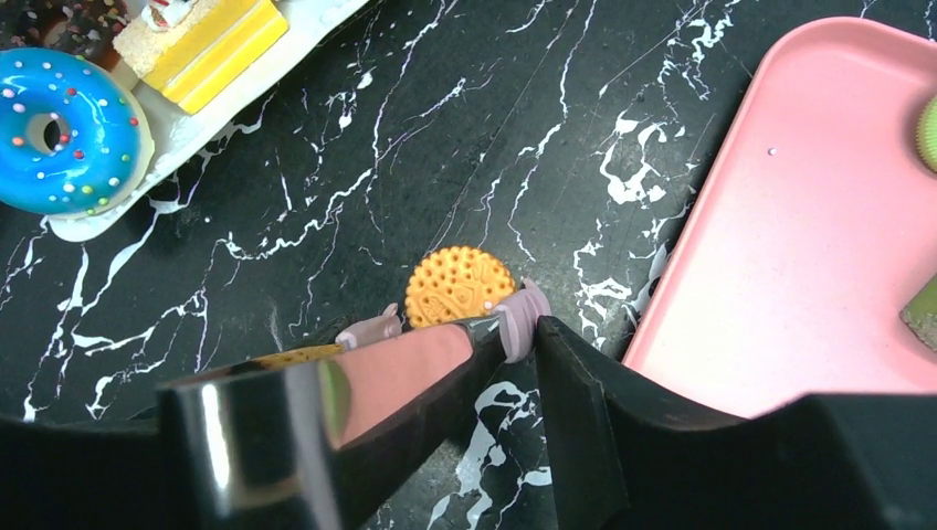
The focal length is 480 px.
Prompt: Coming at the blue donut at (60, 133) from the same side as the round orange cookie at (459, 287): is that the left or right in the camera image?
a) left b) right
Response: b)

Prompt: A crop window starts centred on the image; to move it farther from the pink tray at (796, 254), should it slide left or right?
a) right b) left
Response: b)

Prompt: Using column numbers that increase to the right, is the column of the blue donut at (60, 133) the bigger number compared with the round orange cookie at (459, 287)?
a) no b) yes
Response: a)

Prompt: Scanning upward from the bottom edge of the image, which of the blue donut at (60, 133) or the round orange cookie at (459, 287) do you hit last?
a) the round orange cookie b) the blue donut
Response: b)

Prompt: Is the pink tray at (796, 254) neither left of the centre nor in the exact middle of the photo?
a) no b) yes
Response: b)

